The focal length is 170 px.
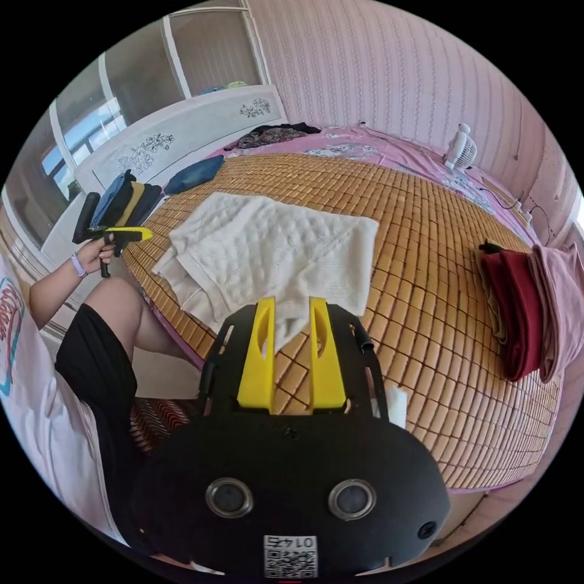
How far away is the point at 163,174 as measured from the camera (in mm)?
849

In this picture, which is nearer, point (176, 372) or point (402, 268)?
point (402, 268)

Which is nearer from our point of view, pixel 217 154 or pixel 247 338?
pixel 247 338

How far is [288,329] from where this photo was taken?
0.247m

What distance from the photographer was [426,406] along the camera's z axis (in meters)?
0.167

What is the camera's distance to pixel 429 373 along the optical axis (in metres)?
0.190

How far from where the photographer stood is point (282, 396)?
8.40 inches

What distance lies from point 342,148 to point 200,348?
42.69 inches

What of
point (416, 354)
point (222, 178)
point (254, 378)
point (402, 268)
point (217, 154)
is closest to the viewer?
point (254, 378)

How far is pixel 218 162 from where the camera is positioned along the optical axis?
2.469 feet

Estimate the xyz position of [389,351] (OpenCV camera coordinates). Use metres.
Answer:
(0.143, 0.086, 0.220)

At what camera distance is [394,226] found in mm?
352

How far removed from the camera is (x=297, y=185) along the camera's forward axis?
0.506 meters

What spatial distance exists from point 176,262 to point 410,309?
521 mm

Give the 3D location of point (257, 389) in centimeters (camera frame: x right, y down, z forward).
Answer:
(-1.4, 3.8, 6.1)

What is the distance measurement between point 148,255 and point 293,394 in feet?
1.980

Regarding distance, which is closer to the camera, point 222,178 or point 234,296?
point 234,296

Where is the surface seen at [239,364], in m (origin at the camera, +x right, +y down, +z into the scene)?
(-0.023, 0.032, 0.070)

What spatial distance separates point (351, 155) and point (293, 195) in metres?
0.505

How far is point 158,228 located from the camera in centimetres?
53.9

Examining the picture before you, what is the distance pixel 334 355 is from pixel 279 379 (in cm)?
18.3

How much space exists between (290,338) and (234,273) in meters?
0.177

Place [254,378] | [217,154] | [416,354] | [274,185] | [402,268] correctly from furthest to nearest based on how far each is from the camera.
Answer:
[217,154]
[274,185]
[402,268]
[416,354]
[254,378]
